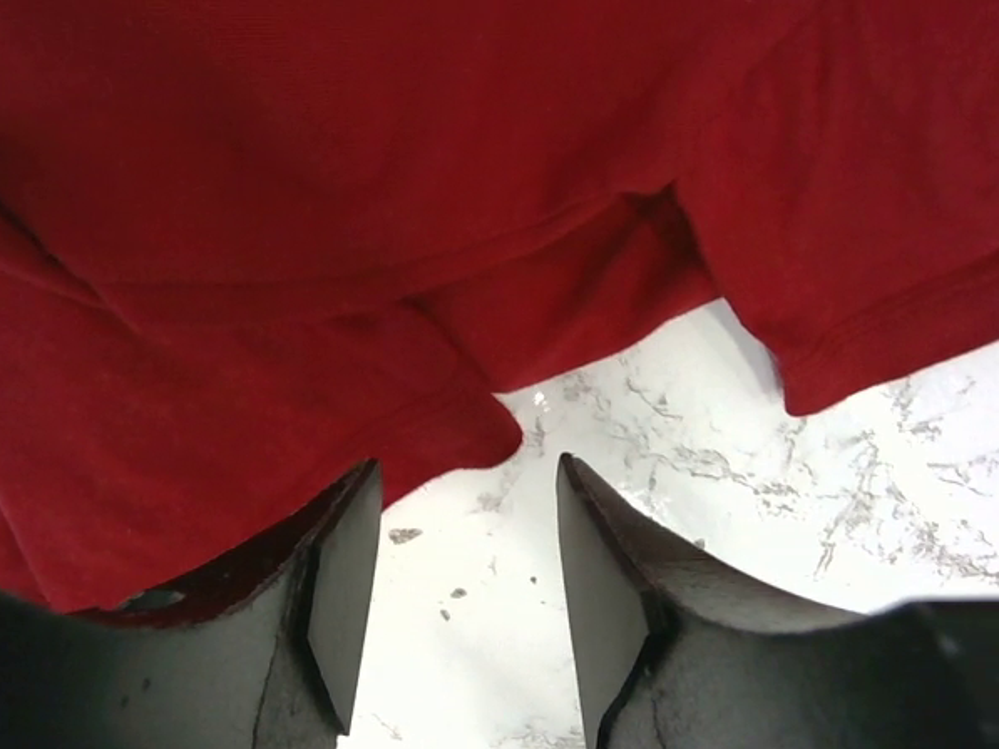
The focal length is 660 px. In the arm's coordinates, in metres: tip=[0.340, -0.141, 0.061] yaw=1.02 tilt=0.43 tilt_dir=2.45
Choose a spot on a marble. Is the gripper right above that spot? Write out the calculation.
Marble: at (859, 505)
Where the gripper would land: (463, 442)
Offset right in the picture ≈ 0.143 m
Offset up in the picture ≈ -0.060 m
Picture right, in the arm's axes = (cos(yaw), sin(yaw)) = (cos(1.02), sin(1.02)) = (0.523, 0.852)
Picture up, in the arm's axes = (-sin(yaw), cos(yaw)) = (-0.852, 0.523)
Move = offset right × picture right + offset up × picture up = 0.143 × (0.523, 0.852) + (-0.060) × (-0.852, 0.523) = (0.126, 0.090) m
Target = tip + move = (0.340, -0.141) + (0.126, 0.090) = (0.466, -0.051) m
Distance to move = √(0.126² + 0.090²) = 0.155 m
Lined up (within 0.02 m)? 0.155 ≥ 0.02, so no
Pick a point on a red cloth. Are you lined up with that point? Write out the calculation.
Red cloth: at (256, 233)
Where the gripper would land: (463, 442)
Offset right in the picture ≈ -0.038 m
Offset up in the picture ≈ 0.055 m
Picture right, in the arm's axes = (cos(yaw), sin(yaw)) = (cos(1.02), sin(1.02)) = (0.523, 0.852)
Picture up, in the arm's axes = (-sin(yaw), cos(yaw)) = (-0.852, 0.523)
Move = offset right × picture right + offset up × picture up = -0.038 × (0.523, 0.852) + 0.055 × (-0.852, 0.523) = (-0.067, -0.004) m
Target = tip + move = (0.340, -0.141) + (-0.067, -0.004) = (0.273, -0.145) m
Distance to move = √((-0.067)² + (-0.004)²) = 0.067 m
Lined up (within 0.02 m)? 0.067 ≥ 0.02, so no
